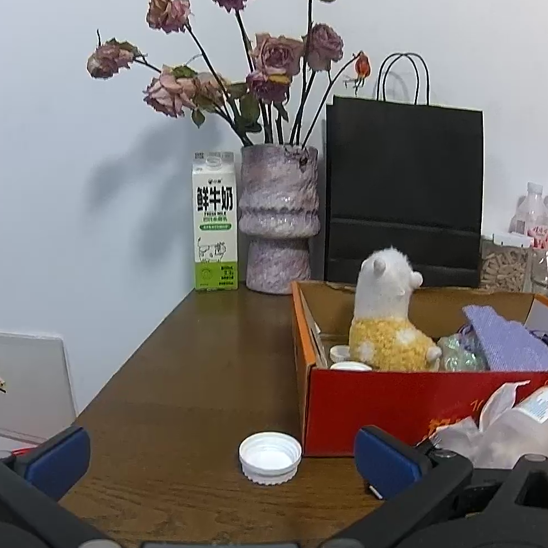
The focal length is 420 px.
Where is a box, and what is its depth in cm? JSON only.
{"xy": [338, 402], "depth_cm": 26.0}
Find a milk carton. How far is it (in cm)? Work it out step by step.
Location: (215, 234)
Edges: (193, 221), (236, 220)
Size in the image = √((236 - 193)² + (221 - 220)²) = 43 px
Actual size ≈ 7.1 cm
Depth = focal length × actual size / size in the image = 420 × 7.1 / 43 = 69.3 cm
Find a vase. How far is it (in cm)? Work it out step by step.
Location: (280, 199)
Edges: (240, 219), (318, 219)
Size in the image = 318 - 240 = 78 px
Actual size ≈ 12.5 cm
Depth = focal length × actual size / size in the image = 420 × 12.5 / 78 = 67.3 cm
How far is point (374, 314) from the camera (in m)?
0.37
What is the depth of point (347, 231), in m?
0.62
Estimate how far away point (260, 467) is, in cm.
25.2
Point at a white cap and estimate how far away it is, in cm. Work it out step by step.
Location: (268, 455)
Edges: (239, 458), (300, 458)
Size in the image = 300 - 239 = 61 px
Actual size ≈ 4.0 cm
Depth = focal length × actual size / size in the image = 420 × 4.0 / 61 = 27.5 cm
